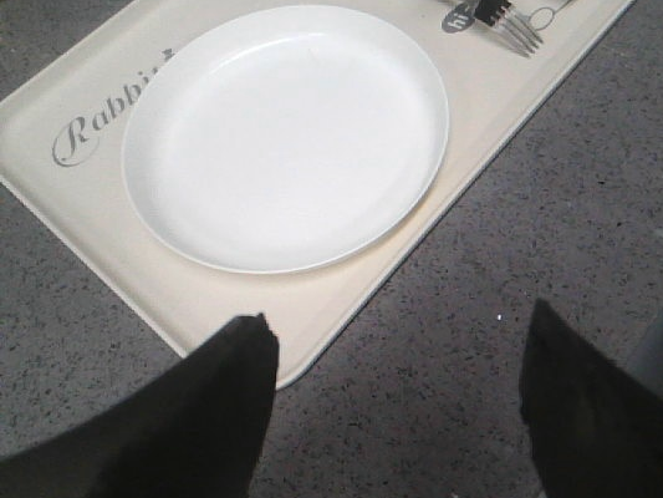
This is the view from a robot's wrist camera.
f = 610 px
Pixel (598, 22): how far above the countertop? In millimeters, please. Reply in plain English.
Its height is 0 millimeters.
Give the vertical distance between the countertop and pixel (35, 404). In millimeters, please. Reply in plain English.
It's 0 millimeters up.
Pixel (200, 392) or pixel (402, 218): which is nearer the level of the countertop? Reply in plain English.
Pixel (402, 218) is lower.
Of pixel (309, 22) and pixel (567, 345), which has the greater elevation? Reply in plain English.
It's pixel (567, 345).
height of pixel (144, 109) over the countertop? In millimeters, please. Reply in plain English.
Its height is 19 millimeters.
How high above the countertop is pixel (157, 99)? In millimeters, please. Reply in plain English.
It's 17 millimeters up.
